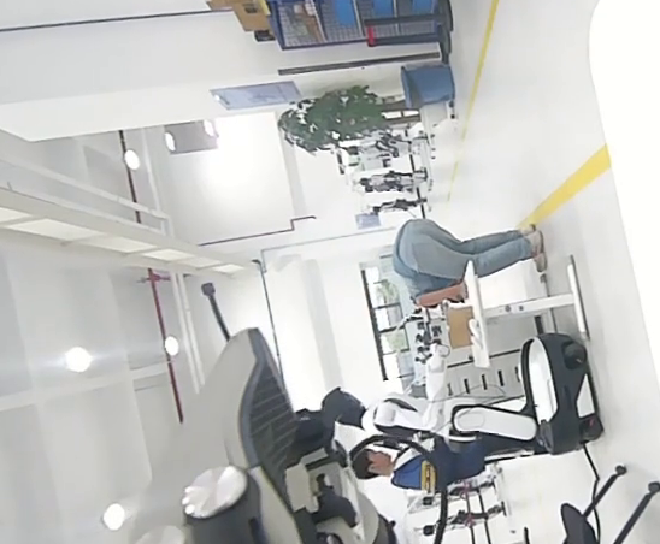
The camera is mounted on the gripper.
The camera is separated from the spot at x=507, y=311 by 2.9 metres.
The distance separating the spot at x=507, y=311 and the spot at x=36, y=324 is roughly 4.3 metres.
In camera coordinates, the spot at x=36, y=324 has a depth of 5.8 metres.
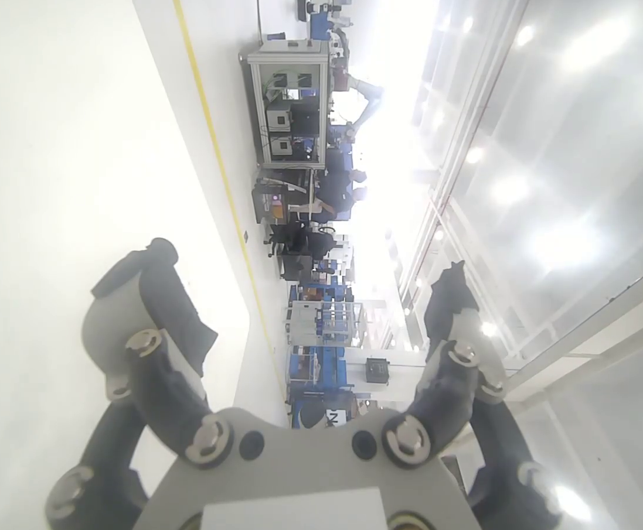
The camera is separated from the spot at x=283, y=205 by 3.3 metres.
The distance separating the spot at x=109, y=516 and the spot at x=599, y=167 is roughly 4.6 metres.
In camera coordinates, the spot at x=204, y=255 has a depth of 0.6 metres.
